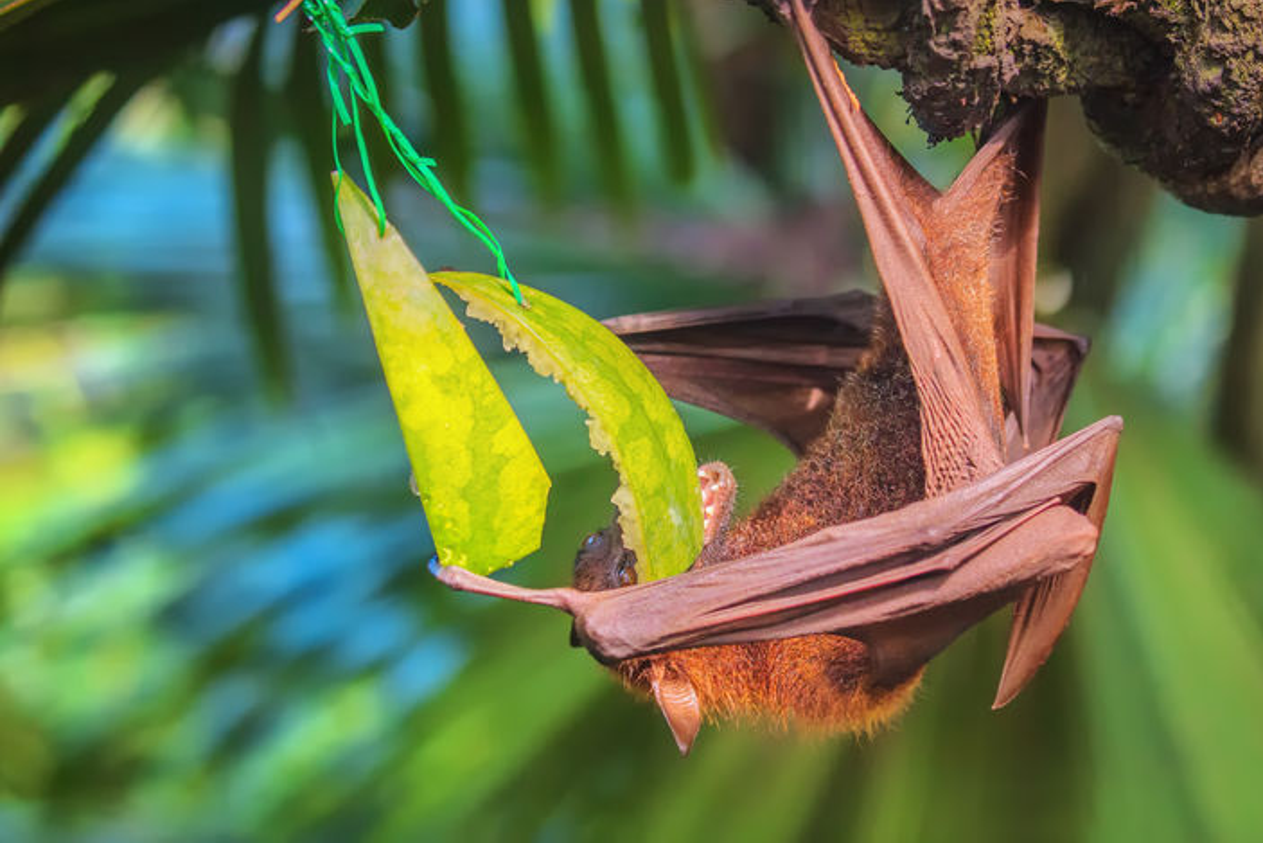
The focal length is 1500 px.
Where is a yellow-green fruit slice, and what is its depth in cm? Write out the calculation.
Location: (609, 414)
Edges: (480, 274), (699, 547)
Size in the image = √((699 − 480)² + (547 − 274)²) = 350 px
Actual size ≈ 13.3 cm
Depth = focal length × actual size / size in the image = 1500 × 13.3 / 350 = 57.0 cm
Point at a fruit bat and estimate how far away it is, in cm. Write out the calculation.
Location: (866, 443)
Edges: (766, 716), (1024, 105)
Size in the image = √((1024 − 766)² + (716 − 105)²) = 663 px
Actual size ≈ 29.7 cm
Depth = focal length × actual size / size in the image = 1500 × 29.7 / 663 = 67.2 cm
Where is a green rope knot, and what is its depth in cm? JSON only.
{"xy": [367, 96], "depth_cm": 56.2}
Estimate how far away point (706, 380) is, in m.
0.780
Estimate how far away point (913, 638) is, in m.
0.663
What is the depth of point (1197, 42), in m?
0.610
